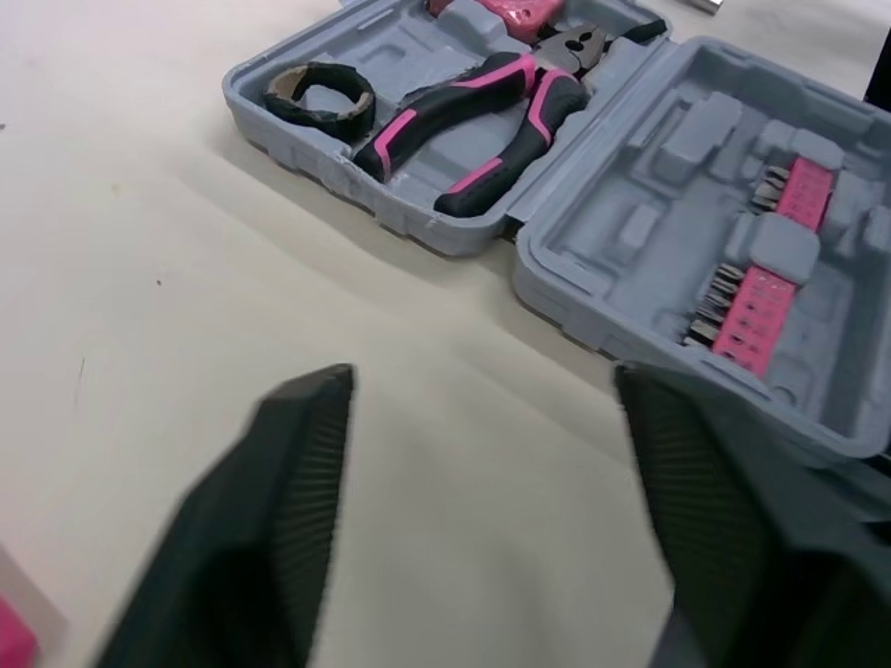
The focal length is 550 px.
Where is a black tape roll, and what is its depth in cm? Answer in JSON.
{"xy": [348, 125], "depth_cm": 20.2}
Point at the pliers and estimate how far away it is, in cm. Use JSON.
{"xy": [549, 73], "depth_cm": 23.7}
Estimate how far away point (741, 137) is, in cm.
24.0
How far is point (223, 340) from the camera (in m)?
0.166
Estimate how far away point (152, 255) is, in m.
0.180
